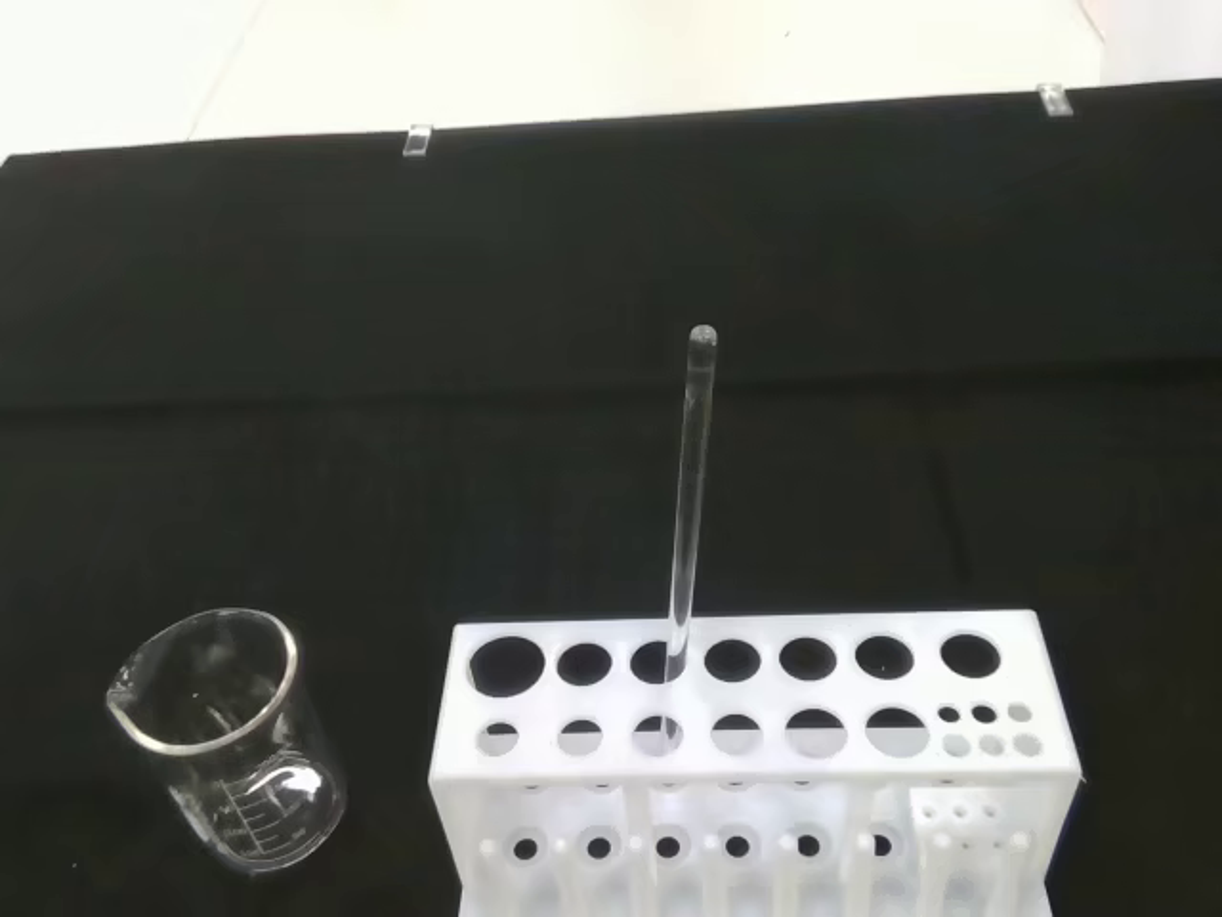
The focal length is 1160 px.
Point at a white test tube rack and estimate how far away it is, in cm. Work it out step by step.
Location: (755, 767)
Edges: (430, 763), (1079, 763)
Apparent size = 1079 - 430 = 649 px
True size ≈ 22.7 cm
Distance from the camera = focal length * true size / apparent size = 1160 * 22.7 / 649 = 40.6 cm
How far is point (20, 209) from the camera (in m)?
0.913
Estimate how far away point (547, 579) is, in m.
0.598
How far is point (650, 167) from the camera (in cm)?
89.1
